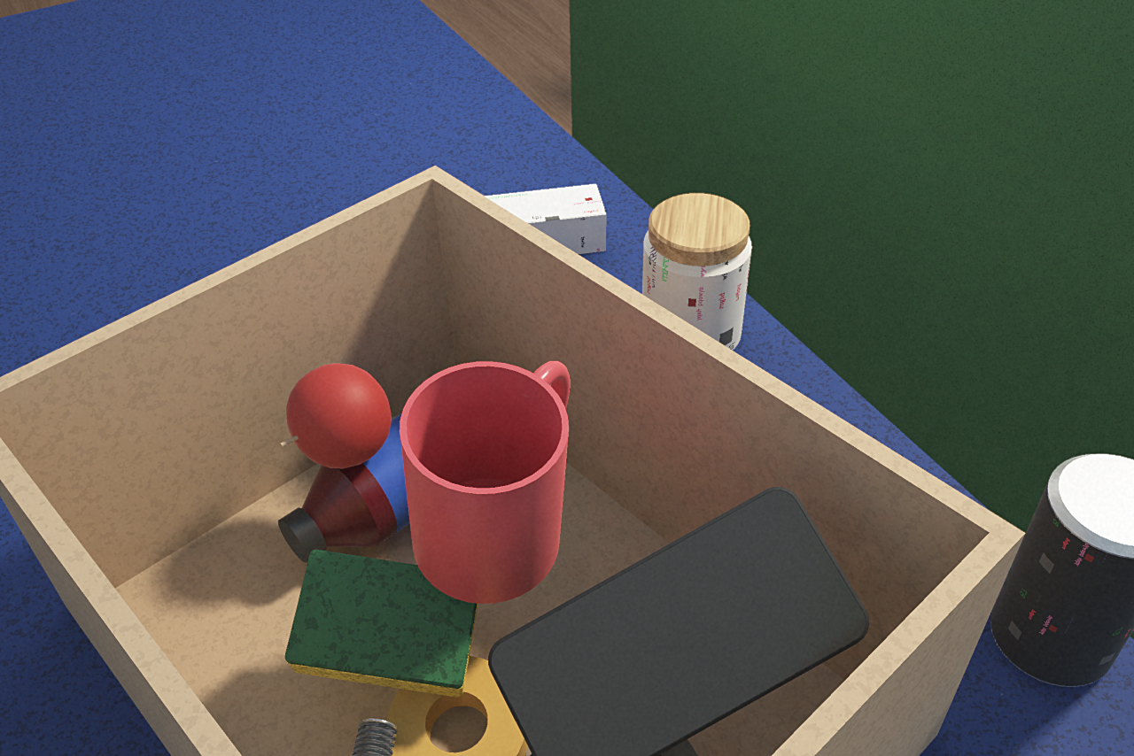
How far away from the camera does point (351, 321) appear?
665 millimetres

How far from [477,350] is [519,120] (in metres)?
0.386

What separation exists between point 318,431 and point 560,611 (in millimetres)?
187

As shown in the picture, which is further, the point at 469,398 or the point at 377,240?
the point at 377,240

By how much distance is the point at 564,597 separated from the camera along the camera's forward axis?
627 mm

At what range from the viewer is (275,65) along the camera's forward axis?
1125mm

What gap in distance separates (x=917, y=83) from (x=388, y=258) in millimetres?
630

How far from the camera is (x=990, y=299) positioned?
3.479ft

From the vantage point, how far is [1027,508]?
1122 mm

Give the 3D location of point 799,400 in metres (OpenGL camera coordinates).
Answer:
(0.110, -0.011, -0.506)

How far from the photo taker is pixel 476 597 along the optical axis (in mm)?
532

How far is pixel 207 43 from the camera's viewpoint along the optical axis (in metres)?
1.166

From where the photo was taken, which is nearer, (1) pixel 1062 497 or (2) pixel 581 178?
(1) pixel 1062 497

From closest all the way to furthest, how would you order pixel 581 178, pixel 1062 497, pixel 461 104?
pixel 1062 497, pixel 581 178, pixel 461 104

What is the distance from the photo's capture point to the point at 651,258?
2.390 ft

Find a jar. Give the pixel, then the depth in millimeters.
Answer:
(699,263), 710 millimeters

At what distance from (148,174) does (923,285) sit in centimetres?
78.5

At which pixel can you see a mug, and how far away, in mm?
(486, 449), 561 mm

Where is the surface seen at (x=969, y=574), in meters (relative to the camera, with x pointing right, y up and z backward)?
(0.163, -0.080, -0.431)
